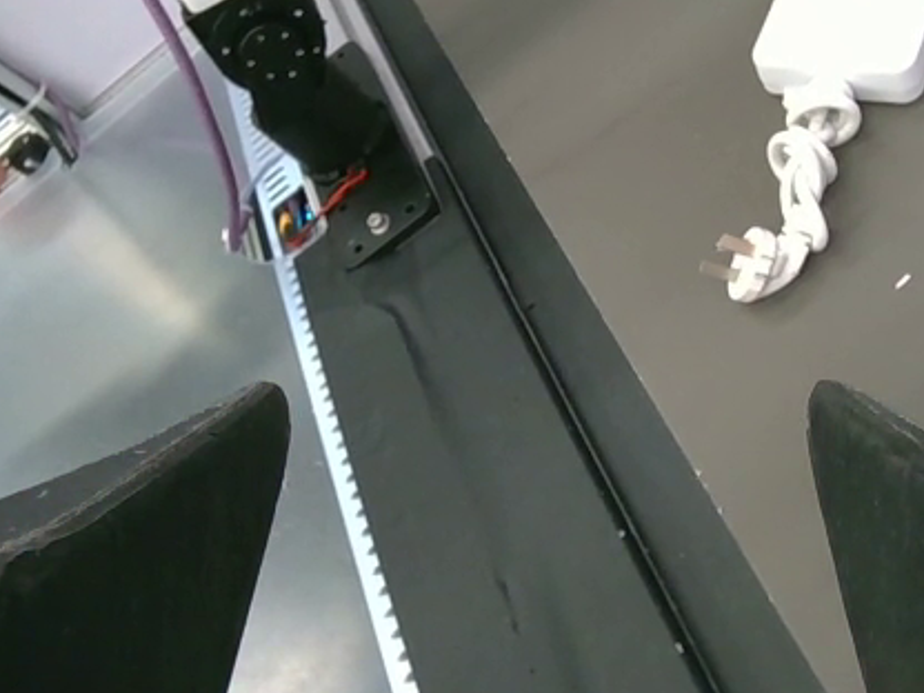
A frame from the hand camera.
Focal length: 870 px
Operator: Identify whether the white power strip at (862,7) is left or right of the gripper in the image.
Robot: Right
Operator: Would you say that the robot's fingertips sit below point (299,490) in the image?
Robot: No
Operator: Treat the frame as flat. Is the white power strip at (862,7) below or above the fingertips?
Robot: Above
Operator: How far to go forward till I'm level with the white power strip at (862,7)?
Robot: 0.272 m
